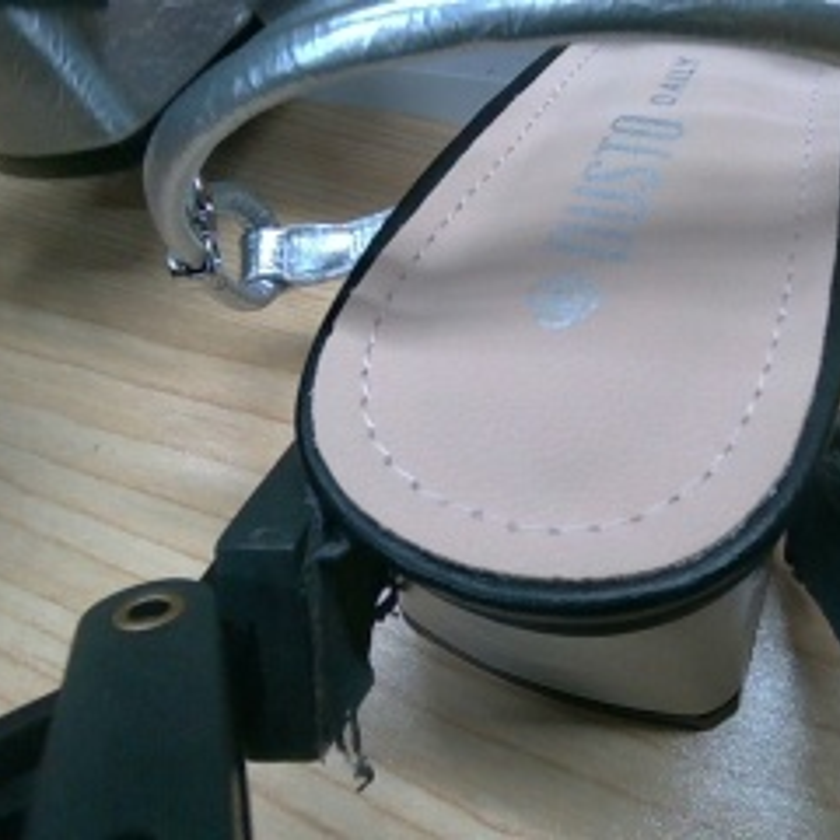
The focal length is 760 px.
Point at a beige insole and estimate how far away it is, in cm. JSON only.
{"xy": [572, 358], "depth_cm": 7.3}
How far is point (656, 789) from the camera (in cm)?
9.9
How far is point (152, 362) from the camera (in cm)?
15.4
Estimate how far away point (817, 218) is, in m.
0.08
